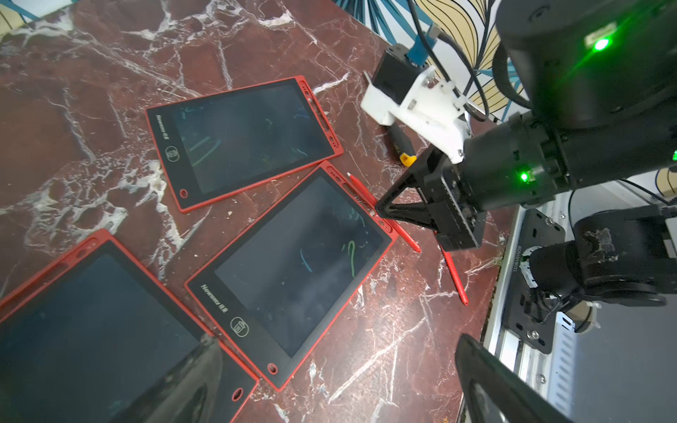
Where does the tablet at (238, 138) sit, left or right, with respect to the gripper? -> Easy: left.
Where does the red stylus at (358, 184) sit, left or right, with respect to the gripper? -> Easy: right.
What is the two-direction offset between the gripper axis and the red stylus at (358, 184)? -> It's 1.2in right and 1.4in down.
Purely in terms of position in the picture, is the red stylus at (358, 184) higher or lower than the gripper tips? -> The red stylus at (358, 184) is higher in the picture.
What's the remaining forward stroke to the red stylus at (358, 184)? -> Approximately 10.2in.
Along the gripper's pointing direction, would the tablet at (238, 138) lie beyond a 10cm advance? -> Yes.
